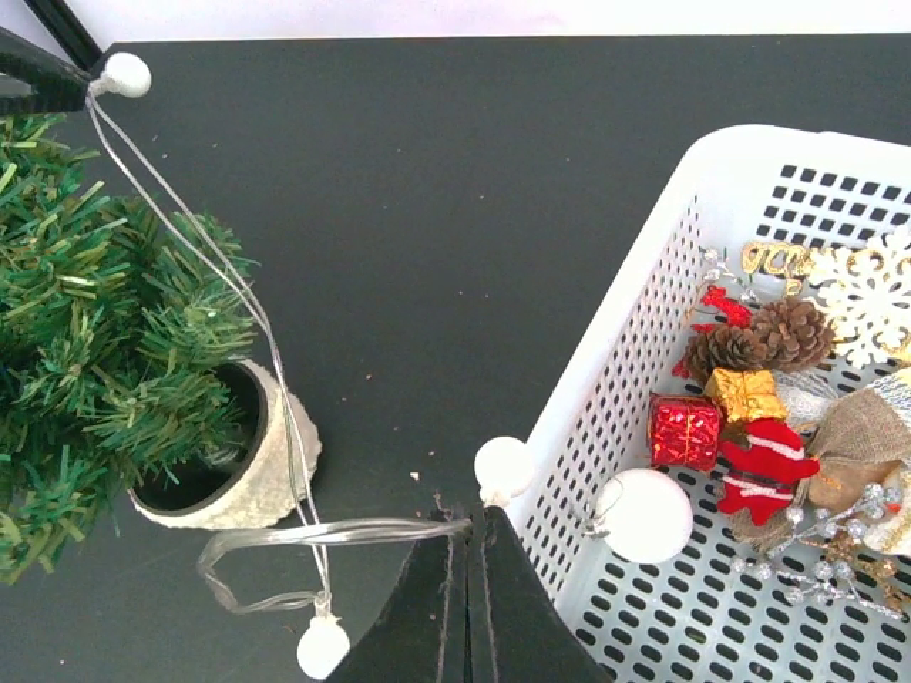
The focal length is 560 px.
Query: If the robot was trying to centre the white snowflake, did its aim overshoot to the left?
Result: Yes.
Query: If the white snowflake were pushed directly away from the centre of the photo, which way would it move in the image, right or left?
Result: Right.
